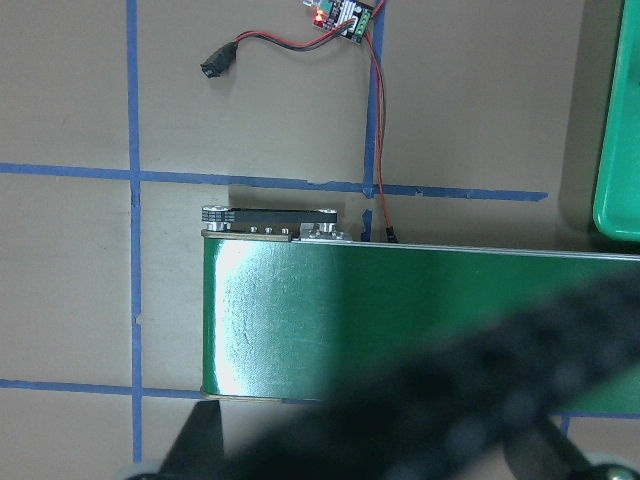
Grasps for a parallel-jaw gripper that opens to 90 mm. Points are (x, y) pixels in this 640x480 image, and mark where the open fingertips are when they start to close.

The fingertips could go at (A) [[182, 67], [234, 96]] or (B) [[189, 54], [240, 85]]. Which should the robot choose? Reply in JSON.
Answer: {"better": "B", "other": "slips"}

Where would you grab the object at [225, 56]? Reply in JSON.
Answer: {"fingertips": [[204, 46], [238, 73]]}

